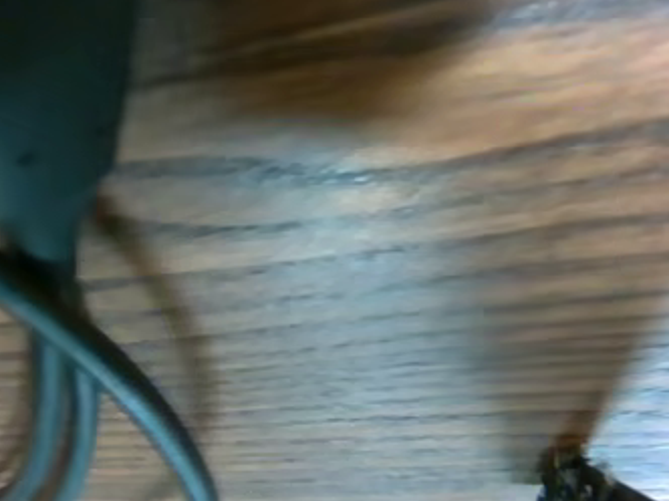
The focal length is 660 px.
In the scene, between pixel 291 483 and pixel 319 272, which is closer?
pixel 319 272

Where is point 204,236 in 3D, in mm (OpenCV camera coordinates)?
(-13, -1, 64)

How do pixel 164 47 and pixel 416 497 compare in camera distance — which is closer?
pixel 164 47

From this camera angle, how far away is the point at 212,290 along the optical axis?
7.0 centimetres

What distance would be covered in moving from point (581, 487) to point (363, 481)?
3.1cm

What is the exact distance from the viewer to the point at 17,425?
0.093m

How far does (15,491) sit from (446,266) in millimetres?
88

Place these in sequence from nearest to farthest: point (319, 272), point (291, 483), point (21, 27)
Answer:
point (21, 27) < point (319, 272) < point (291, 483)

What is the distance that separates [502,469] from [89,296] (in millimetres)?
66

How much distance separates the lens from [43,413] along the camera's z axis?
0.087 m

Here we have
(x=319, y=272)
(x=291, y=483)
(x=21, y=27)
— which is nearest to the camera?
(x=21, y=27)

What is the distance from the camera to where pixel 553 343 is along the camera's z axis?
7.8 centimetres

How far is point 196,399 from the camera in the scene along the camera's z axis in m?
0.086

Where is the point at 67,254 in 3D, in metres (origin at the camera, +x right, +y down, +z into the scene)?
(-0.028, 0.000, 0.065)

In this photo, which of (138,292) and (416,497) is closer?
(138,292)

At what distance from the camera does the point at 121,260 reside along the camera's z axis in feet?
0.217

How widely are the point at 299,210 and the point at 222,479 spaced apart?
0.061 metres

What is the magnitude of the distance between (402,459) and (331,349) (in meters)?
0.030

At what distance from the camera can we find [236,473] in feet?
0.337

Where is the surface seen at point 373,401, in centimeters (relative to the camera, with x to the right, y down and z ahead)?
(0.5, 2.0, 8.6)

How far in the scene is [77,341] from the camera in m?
0.072

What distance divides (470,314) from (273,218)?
0.083 ft

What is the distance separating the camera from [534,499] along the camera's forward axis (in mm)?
108
